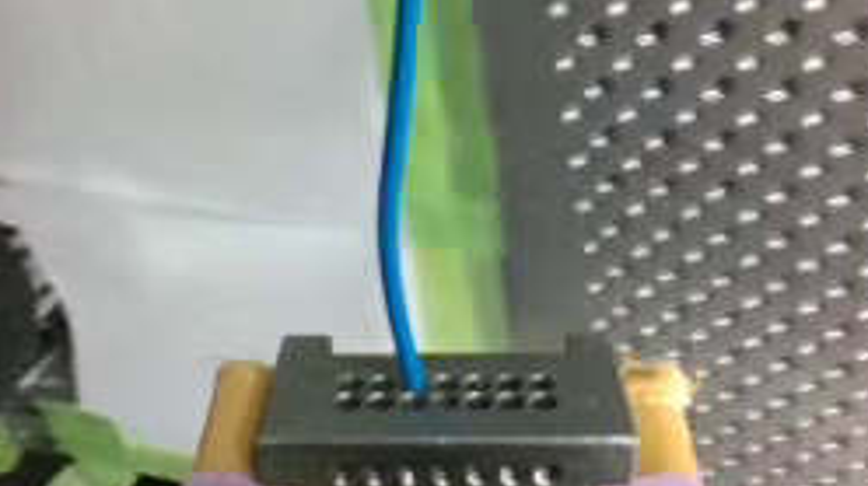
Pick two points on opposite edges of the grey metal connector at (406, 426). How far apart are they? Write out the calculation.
True span ≈ 4.1 cm
Endpoints: (260, 426), (631, 426)
Span in pixels = 631 - 260 = 371 px
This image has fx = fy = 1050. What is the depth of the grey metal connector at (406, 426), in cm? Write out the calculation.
Depth = focal length × true span / span in pixels = 1050 × 4.1 / 371 = 11.6 cm
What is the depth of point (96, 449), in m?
0.675
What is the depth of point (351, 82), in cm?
40.2
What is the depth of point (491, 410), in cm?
11.8
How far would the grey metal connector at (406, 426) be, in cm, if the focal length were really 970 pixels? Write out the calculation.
Depth = focal length × true span / span in pixels = 970 × 4.1 / 371 = 10.7 cm
